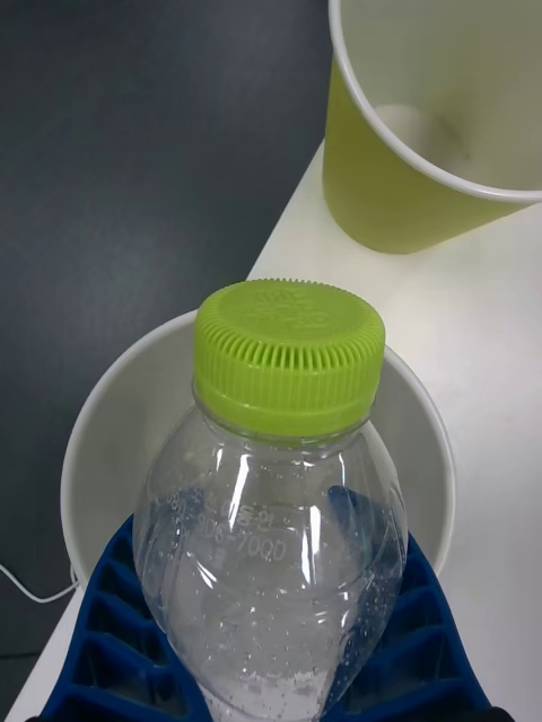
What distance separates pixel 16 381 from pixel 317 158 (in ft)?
3.342

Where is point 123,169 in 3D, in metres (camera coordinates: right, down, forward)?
(-0.349, -0.465, 1.058)

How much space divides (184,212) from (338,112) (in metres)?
0.846

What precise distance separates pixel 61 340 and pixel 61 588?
66.9 cm

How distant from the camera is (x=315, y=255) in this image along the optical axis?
46.1 centimetres

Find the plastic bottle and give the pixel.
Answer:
(271, 542)

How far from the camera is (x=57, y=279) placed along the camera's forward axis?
1115mm

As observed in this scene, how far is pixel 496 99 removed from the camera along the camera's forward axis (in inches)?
14.54

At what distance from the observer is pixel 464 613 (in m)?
0.463

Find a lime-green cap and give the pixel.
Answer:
(289,355)

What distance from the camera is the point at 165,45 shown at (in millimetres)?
1005

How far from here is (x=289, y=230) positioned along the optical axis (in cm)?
46.0

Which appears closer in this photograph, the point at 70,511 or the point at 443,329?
the point at 70,511

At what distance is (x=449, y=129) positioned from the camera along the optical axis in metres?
0.445

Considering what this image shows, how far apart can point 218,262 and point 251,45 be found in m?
0.487

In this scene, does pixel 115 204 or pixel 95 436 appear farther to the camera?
pixel 115 204

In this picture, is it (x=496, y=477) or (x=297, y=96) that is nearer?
(x=496, y=477)

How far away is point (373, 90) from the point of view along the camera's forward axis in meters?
0.423

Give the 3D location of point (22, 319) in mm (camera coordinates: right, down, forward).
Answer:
(-634, -112, 1131)
